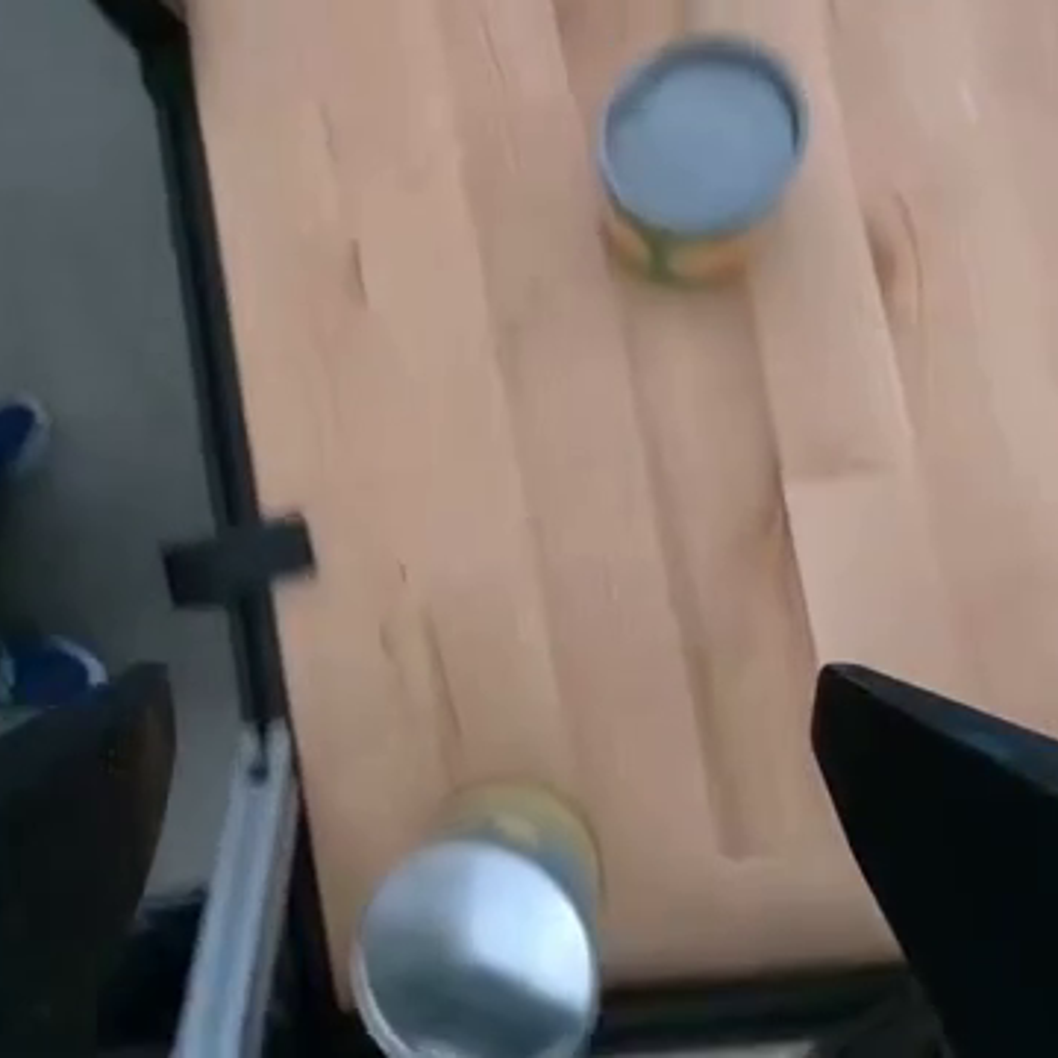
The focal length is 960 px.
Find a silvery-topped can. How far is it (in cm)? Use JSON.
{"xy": [703, 116], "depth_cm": 29.9}
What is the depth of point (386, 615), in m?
0.369
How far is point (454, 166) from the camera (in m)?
0.373
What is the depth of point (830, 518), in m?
0.339
